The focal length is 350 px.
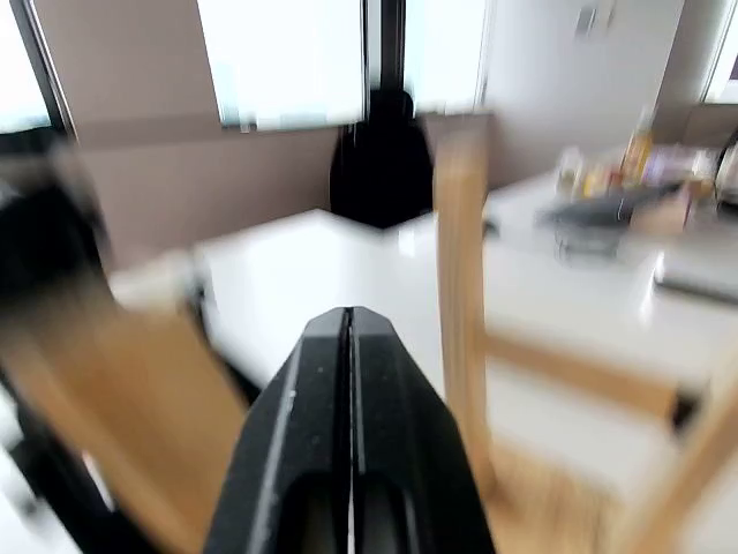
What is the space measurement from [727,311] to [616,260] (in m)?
0.160

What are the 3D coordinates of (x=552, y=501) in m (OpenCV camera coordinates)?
(0.129, 0.137, 0.234)

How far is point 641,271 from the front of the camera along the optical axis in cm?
52.5

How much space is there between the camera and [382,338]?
0.077 m

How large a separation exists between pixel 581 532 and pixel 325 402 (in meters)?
0.245

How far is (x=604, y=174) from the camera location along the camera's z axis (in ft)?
2.671

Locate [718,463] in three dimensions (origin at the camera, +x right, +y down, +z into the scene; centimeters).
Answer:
(13.7, 6.3, 13.1)

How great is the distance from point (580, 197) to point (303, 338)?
2.997 ft

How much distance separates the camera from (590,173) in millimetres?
851

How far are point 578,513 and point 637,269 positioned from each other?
451 mm

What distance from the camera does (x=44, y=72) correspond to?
945 mm

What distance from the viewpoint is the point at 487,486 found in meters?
0.239

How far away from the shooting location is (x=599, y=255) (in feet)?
1.893

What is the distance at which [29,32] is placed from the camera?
0.898 metres

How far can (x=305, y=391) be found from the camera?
6.5 cm

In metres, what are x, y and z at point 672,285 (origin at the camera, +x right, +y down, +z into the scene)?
(0.436, -0.015, 0.488)
